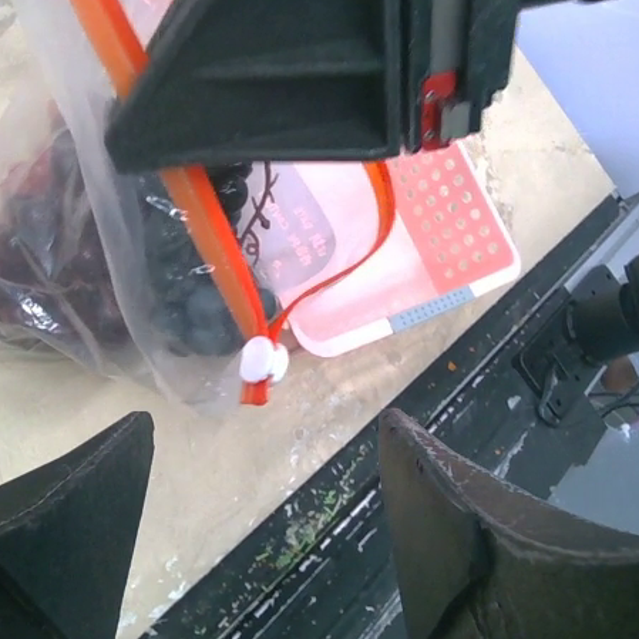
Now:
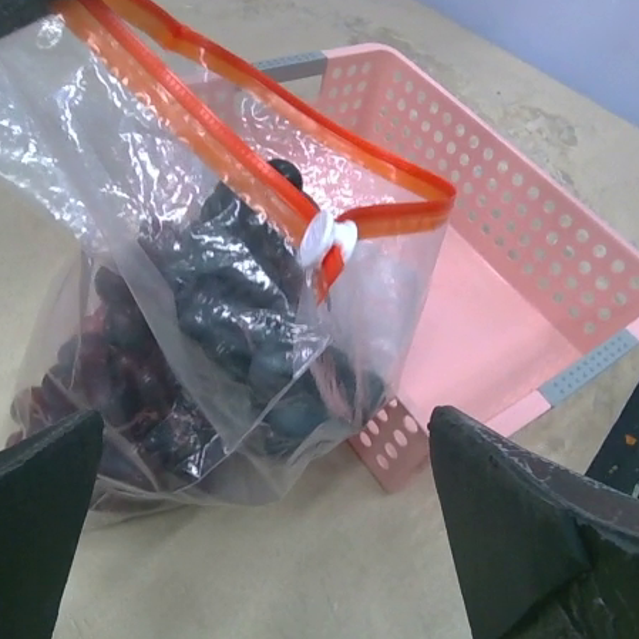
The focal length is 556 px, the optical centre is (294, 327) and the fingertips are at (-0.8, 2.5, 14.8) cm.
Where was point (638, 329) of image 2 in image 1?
[479, 287]
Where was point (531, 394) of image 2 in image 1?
[383, 320]
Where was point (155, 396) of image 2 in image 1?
[92, 270]
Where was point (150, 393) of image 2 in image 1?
[87, 266]
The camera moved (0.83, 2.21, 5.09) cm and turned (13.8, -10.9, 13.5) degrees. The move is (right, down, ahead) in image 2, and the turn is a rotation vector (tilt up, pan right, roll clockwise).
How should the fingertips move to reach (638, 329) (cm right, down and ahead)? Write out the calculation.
Same point in image 1: (479, 287)
Lens distortion: small
With the camera's turn undone = (479, 287) rotated by (-13.8, 10.9, -13.5) degrees = (606, 364)
Disparity in y = 364 − 329 = 35 px
Pixels from centre = 364 − 327 = 37 px
Depth = (focal length × move down − pixels from centre × move ahead) ÷ disparity = (556 × 2.21 − 37 × 5.09) ÷ 35 = (1228.76 − 188.33) ÷ 35 = 1040.43 ÷ 35 = 29.7 cm
Right of the camera ≈ 18.6 cm
Down from the camera ≈ 0.1 cm
From the fingertips = (right, down, depth) − fingertips = (18.6, 0.1, 29.7) − (-0.8, 2.5, 14.8) = (19.4, -2.4, 14.9) cm
Between the fingers? no
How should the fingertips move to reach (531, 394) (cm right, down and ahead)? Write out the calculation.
Same point in image 1: (383, 320)
Lens distortion: small
With the camera's turn undone = (383, 320) rotated by (-13.8, 10.9, -13.5) degrees = (511, 423)
Disparity in y = 423 − 394 = 29 px
Pixels from centre = 423 − 327 = 96 px
Depth = (focal length × move down − pixels from centre × move ahead) ÷ disparity = (556 × 2.21 − 96 × 5.09) ÷ 29 = (1228.76 − 488.64) ÷ 29 = 740.12 ÷ 29 = 25.5 cm
Right of the camera = (x − centre x) × depth ÷ focal length = (531 − 294) × 25.5 ÷ 556 = 10.9 cm
Down from the camera = (y − centre y) × depth ÷ focal length = (394 − 327) × 25.5 ÷ 556 = 3.1 cm
From the fingertips = (right, down, depth) − fingertips = (10.9, 3.1, 25.5) − (-0.8, 2.5, 14.8) = (11.7, 0.6, 10.7) cm
Between the fingers? no
